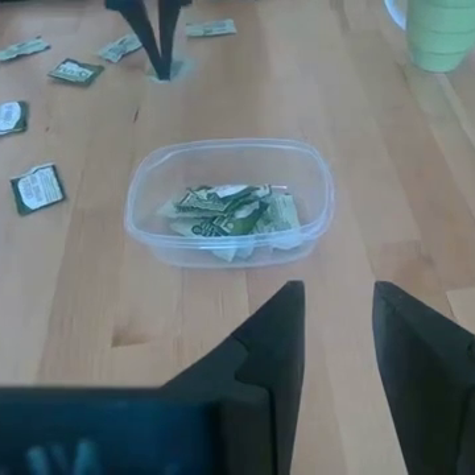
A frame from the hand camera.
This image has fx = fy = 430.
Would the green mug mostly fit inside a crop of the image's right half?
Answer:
yes
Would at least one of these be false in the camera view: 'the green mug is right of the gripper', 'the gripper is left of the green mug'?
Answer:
no
